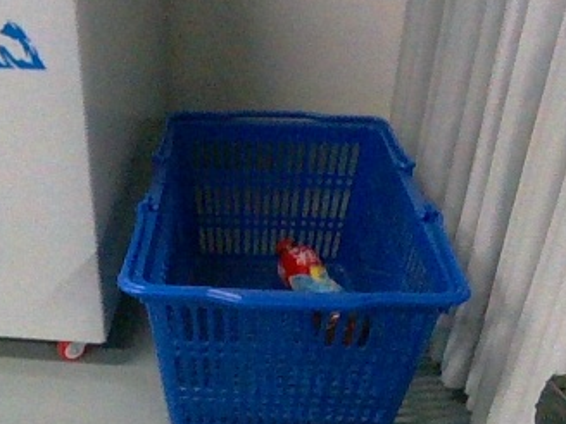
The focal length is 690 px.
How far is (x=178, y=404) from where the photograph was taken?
78.3 centimetres

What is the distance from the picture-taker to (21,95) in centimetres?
69.5

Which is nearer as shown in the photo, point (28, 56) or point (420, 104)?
point (28, 56)

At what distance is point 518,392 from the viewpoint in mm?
743

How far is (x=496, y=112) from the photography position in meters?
0.77

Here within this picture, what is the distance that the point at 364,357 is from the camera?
29.50 inches

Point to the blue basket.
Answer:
[289,295]

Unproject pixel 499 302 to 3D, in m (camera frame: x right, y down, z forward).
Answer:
(0.231, 0.099, 0.771)

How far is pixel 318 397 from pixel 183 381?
0.15 m

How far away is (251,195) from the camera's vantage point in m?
1.09

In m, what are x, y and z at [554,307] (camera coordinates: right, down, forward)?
(0.244, 0.088, 0.653)

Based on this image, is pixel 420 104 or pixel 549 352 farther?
pixel 420 104

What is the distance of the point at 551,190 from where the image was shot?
0.67 m

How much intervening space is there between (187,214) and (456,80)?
0.41 metres

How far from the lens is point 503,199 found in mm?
768

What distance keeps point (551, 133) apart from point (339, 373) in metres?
0.33

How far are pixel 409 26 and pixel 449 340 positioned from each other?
0.45 metres
